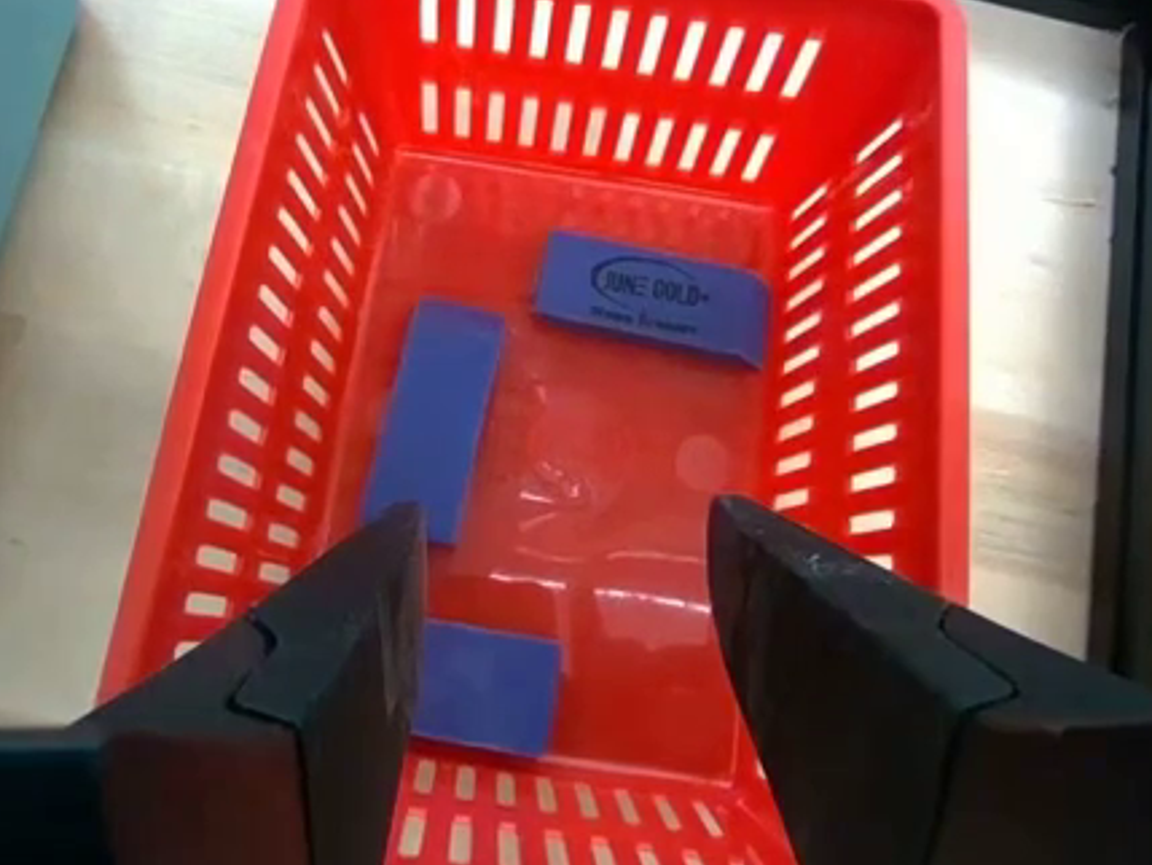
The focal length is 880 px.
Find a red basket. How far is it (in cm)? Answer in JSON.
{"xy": [868, 460], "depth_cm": 14.8}
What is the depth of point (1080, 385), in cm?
19.4
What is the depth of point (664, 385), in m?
0.187
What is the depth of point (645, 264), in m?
0.188
